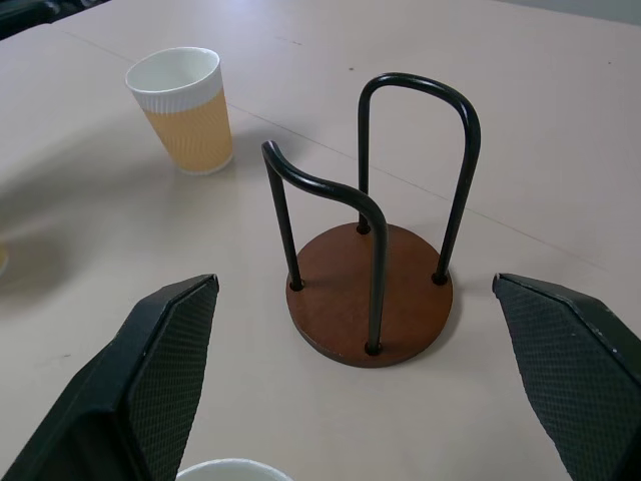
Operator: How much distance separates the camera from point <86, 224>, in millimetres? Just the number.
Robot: 318
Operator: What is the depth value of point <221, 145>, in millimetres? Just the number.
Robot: 335
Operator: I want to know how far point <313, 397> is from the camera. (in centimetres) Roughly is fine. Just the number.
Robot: 21
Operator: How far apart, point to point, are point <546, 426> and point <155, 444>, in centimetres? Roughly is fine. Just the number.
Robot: 7
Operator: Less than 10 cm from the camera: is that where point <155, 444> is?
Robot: yes
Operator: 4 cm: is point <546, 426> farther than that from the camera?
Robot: yes
